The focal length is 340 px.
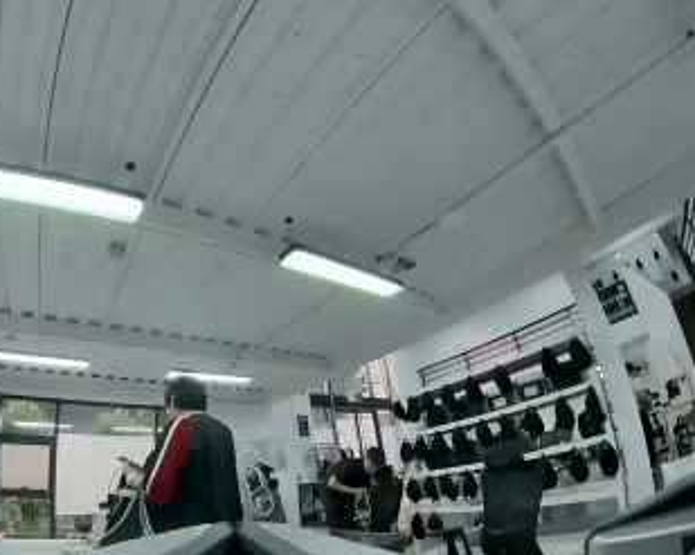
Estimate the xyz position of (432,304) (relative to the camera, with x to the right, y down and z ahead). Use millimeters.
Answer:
(1044, 309, 4335)

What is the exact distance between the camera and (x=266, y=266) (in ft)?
9.959

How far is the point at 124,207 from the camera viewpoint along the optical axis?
157.3cm

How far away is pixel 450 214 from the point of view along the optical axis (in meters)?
2.594

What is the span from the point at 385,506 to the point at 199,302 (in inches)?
103.30

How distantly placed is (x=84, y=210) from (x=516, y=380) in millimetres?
3676

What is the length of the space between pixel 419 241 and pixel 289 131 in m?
1.685

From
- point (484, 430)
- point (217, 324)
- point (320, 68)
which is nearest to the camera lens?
point (320, 68)

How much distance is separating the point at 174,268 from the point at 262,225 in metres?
0.887

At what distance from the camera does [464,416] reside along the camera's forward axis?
10.940 feet

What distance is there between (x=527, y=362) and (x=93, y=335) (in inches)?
173.84

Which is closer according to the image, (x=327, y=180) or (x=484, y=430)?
(x=327, y=180)

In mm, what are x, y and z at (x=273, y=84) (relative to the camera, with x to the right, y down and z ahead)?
(-329, -1028, 1735)

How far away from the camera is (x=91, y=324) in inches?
117.86

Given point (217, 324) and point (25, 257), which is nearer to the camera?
point (25, 257)

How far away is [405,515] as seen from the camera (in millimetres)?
3199

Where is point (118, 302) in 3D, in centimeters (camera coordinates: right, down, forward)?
(-221.2, 15.8, 284.1)

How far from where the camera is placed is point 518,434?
295.5 cm

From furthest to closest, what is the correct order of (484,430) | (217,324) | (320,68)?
(217,324) → (484,430) → (320,68)

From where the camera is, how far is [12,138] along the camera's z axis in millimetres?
1305

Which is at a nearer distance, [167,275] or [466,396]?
[167,275]

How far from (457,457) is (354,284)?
203.8 centimetres

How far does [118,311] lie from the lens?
2973mm
